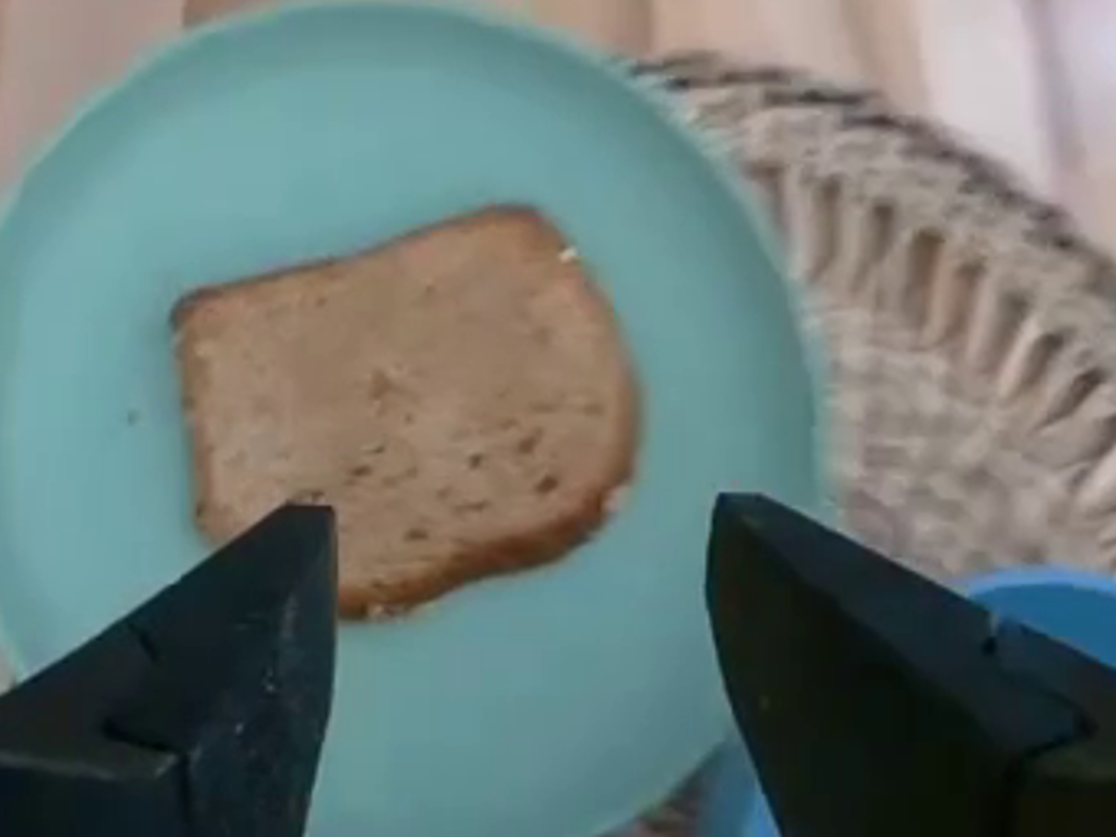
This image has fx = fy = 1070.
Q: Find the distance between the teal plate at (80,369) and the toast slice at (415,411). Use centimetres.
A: about 7.4 centimetres
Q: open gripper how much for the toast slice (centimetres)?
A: about 10.6 centimetres
